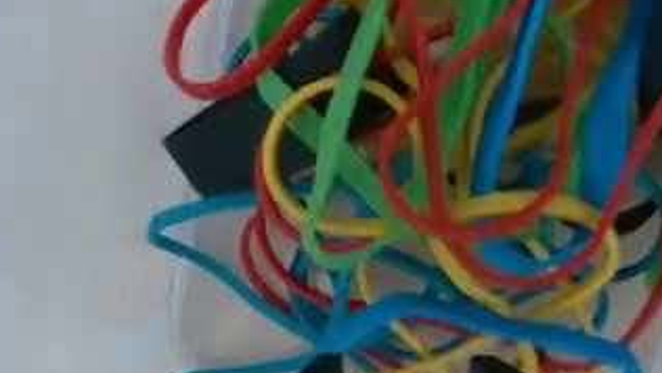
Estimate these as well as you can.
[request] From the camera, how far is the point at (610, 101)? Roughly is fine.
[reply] Close to 11cm.
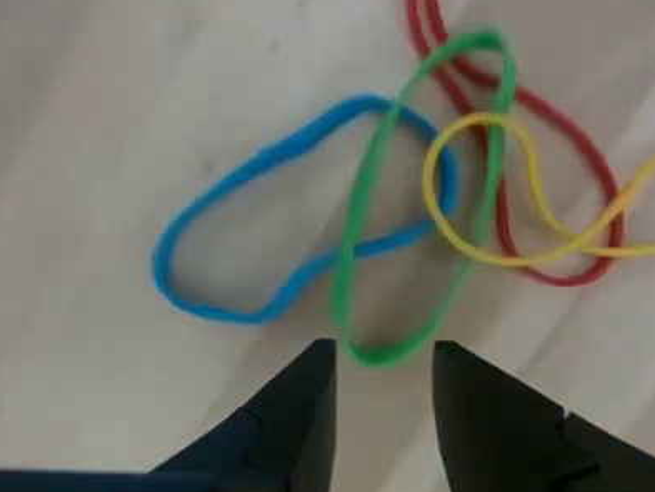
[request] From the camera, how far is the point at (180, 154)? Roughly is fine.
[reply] Close to 12cm.
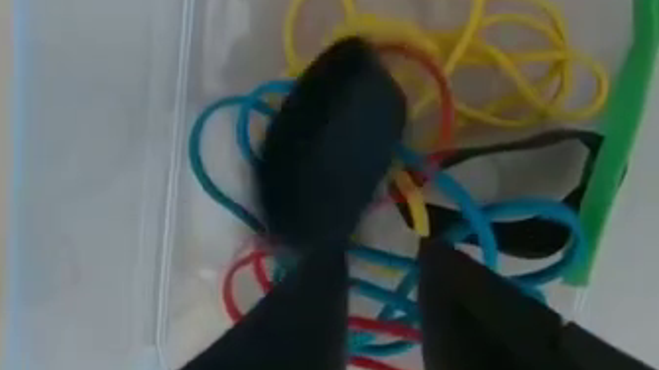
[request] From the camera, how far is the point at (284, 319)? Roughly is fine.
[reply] Close to 7cm.
